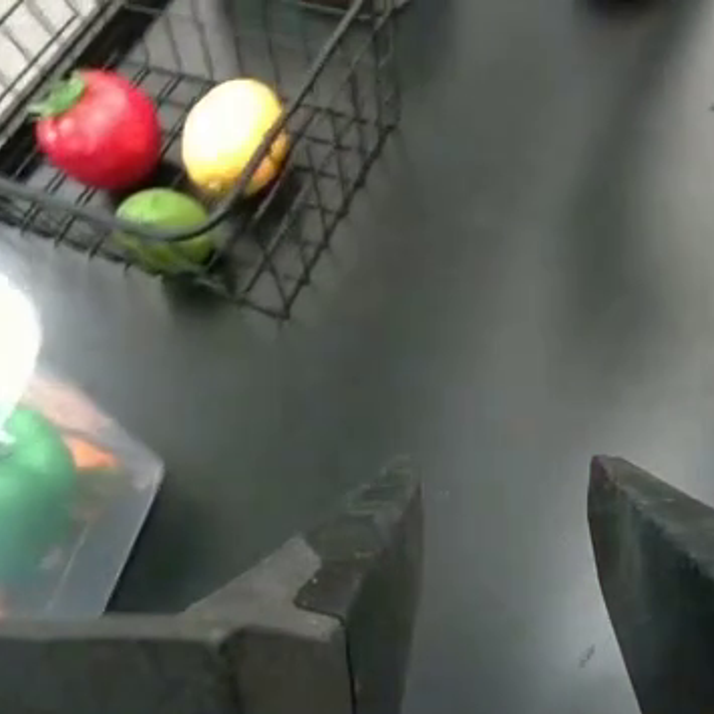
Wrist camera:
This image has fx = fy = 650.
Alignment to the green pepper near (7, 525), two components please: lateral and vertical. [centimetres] 17.8 centimeters left; 8.4 centimeters down
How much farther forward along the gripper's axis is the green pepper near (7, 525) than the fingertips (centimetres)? Around 11.2 centimeters
